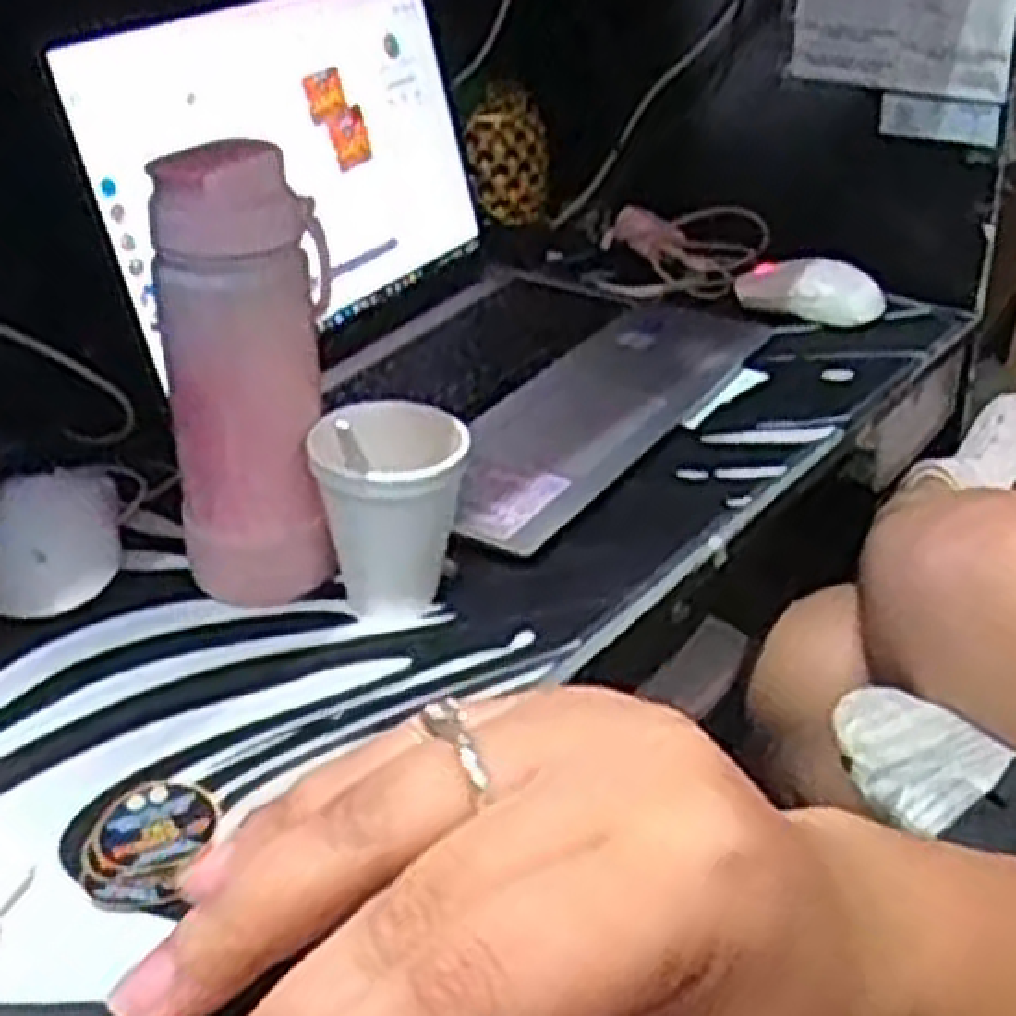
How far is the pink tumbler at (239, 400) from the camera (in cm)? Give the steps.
Endpoints: (236, 137), (264, 608)
Real size ≈ 23.2 cm
Size in the image = √((264 - 236)² + (608 - 137)²) = 472 px
Focal length ≈ 1380 px
Distance from the camera = focal length × real size / size in the image = 1380 × 23.2 / 472 = 67.8 cm
